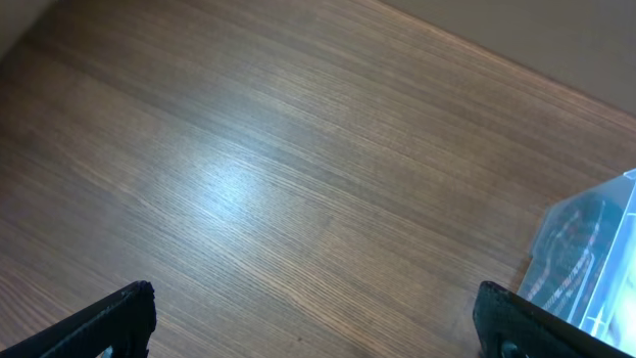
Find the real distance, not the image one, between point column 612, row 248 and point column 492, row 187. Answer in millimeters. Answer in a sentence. The distance from point column 612, row 248 to point column 492, row 187 is 152 millimeters.
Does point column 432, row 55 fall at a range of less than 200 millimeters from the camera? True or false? false
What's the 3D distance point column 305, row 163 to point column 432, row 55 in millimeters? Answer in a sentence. Point column 305, row 163 and point column 432, row 55 are 215 millimeters apart.
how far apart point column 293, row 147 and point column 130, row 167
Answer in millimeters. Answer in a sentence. A string stretched from point column 293, row 147 to point column 130, row 167 would measure 193 millimeters.
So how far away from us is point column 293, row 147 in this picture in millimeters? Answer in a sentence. Measured from the camera, point column 293, row 147 is 391 millimeters away.
